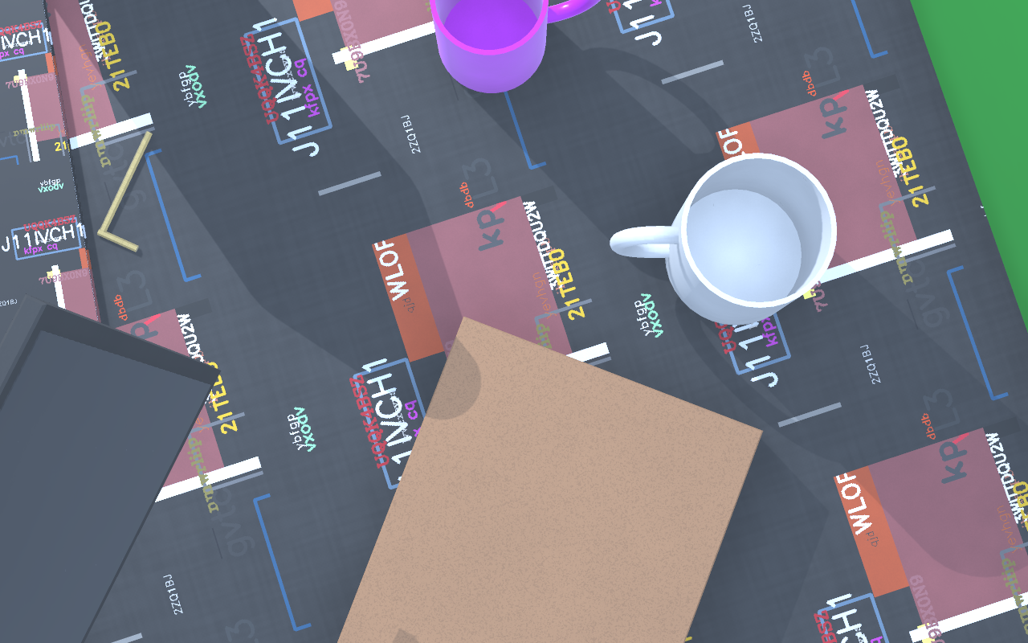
### Is the mug @ column 743, row 239 out past 46 cm from the camera? (Y/N)
Y

### For this image, is the hex key @ column 120, row 196 less than 48 cm away from the camera? (Y/N)
N

### distance camera the spot at pixel column 853, row 113
Give it in cm.
about 113.4 cm

### Not the pixel distance, the real one: how far is the mug @ column 743, row 239 from the hex key @ column 120, row 196? Give it in cm.
about 38.3 cm

